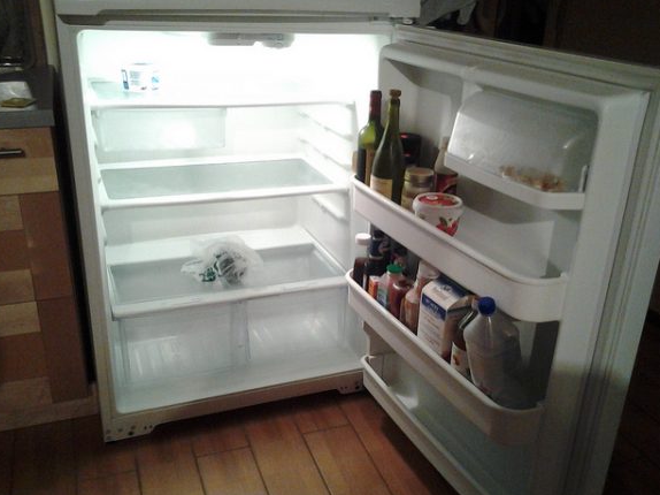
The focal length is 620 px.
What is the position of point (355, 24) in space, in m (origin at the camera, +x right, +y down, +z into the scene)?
(0.06, -0.55, 1.52)

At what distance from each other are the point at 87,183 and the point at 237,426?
0.82 m

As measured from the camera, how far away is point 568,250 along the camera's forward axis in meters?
1.09

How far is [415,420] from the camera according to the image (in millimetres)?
1551

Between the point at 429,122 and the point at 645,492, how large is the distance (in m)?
1.11

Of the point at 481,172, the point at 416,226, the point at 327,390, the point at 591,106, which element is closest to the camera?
the point at 591,106

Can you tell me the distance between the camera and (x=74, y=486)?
62.3 inches

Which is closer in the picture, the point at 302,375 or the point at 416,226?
the point at 416,226

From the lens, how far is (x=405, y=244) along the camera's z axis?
4.61ft

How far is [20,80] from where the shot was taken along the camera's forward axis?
168cm

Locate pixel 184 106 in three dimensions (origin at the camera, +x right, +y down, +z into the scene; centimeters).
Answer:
(-36, -35, 154)

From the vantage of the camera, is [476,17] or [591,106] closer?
[591,106]

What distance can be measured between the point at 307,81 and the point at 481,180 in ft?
3.29

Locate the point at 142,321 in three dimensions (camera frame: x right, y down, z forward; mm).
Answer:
(-548, 216, 1805)

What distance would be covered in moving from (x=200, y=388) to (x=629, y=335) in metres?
1.17

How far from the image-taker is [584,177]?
0.97 m

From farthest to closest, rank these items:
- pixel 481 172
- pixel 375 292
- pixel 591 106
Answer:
pixel 375 292
pixel 481 172
pixel 591 106

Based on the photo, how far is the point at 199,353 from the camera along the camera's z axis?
75.1 inches

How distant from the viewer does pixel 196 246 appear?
2.02 meters

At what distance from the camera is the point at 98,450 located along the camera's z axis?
67.1 inches

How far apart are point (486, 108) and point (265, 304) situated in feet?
3.29

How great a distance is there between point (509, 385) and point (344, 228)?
2.78 ft

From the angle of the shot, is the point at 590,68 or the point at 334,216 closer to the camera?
the point at 590,68
